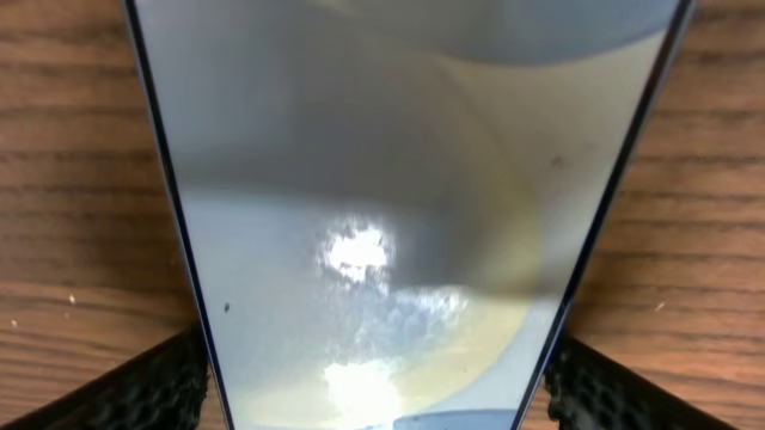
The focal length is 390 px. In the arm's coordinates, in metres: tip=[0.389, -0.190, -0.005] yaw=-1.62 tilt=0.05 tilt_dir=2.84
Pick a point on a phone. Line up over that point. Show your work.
Phone: at (397, 135)
Spot straight below the gripper: (379, 353)
Gap right in the picture: about 0.002 m
Gap up in the picture: about 0.056 m
Picture right, in the arm's axes = (cos(yaw), sin(yaw)) = (cos(-1.62), sin(-1.62)) = (-0.049, -0.999)
Picture up, in the arm's axes = (-sin(yaw), cos(yaw)) = (0.999, -0.049)
Move = gap right * picture right + gap up * picture up = 0.002 * (-0.049, -0.999) + 0.056 * (0.999, -0.049) = (0.056, -0.005) m
New position = tip + move = (0.389, -0.190) + (0.056, -0.005) = (0.445, -0.195) m
Length of the move = sqrt(0.056^2 + (-0.005)^2) = 0.056 m
Lined up already (within 0.02 m)? 0.056 >= 0.02, so no
